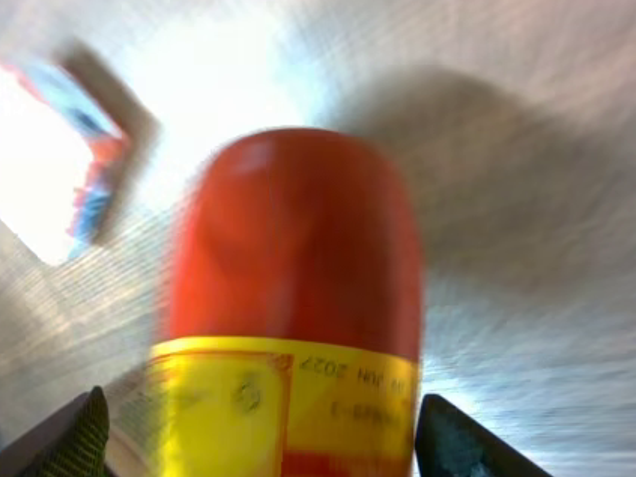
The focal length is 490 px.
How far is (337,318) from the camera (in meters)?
0.090

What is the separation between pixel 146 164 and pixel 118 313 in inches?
3.44

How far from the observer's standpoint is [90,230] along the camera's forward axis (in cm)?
21.9

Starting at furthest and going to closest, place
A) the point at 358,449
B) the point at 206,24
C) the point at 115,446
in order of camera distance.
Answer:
the point at 115,446 > the point at 206,24 > the point at 358,449

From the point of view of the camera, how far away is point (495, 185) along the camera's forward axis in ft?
0.425

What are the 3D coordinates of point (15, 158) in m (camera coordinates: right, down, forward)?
(-0.130, -0.034, 0.195)

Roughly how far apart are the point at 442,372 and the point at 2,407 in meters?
0.372

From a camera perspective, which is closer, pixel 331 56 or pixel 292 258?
pixel 292 258

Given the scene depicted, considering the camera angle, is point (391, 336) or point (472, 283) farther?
point (472, 283)

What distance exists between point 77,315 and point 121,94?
5.31 inches

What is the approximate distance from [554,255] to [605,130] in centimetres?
3.1

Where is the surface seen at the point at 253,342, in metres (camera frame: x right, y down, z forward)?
(-0.012, 0.019, 0.088)

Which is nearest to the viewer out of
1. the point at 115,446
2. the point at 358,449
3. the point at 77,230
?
the point at 358,449

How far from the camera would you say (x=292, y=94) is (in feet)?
0.489

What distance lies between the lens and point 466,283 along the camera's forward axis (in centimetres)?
14.1

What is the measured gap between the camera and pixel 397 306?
98 millimetres

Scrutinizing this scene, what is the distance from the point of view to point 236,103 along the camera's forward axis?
0.160m

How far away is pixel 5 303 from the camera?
30.2 cm

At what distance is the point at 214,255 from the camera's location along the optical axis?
0.097 m

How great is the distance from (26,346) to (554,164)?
0.324 m

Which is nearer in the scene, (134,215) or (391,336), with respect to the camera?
(391,336)

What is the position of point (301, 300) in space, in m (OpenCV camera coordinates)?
(-0.003, 0.011, 0.090)

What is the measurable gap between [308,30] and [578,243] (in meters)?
0.090
